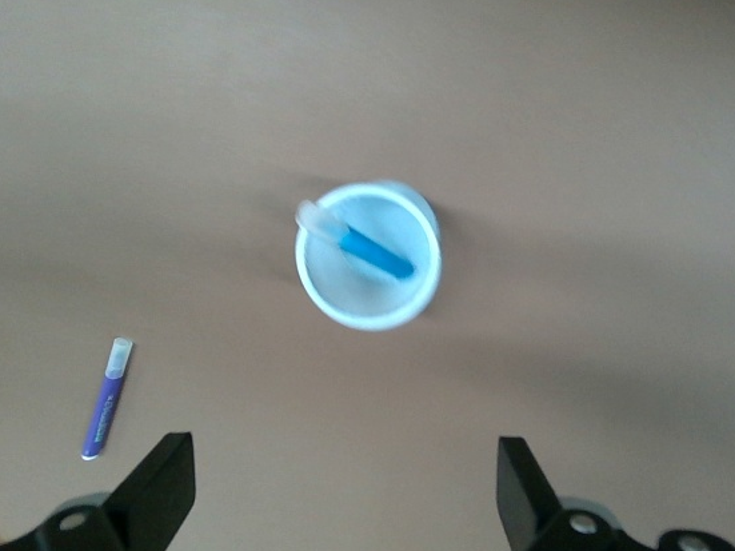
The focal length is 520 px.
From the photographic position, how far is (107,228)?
446 millimetres

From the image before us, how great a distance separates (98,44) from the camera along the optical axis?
1.342 feet

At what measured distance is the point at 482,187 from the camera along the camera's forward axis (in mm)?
387

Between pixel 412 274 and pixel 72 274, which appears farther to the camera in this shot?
pixel 72 274

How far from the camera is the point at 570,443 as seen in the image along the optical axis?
1.399 ft

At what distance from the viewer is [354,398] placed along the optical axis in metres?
0.448

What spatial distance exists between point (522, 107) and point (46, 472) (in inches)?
21.88

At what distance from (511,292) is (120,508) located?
13.17 inches

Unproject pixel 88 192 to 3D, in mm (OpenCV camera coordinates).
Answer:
(-236, -70, 441)

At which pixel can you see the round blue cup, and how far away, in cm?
(370, 300), 36.9 cm

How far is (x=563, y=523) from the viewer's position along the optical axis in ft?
0.343

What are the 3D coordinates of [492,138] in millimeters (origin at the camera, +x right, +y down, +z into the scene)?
(93, -102, 377)

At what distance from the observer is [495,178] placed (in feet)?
1.258

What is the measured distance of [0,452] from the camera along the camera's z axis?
20.64 inches

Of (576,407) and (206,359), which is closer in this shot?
(576,407)

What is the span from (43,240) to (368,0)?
0.344 meters

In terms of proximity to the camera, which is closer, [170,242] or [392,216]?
[392,216]

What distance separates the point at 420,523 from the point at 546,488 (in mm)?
391
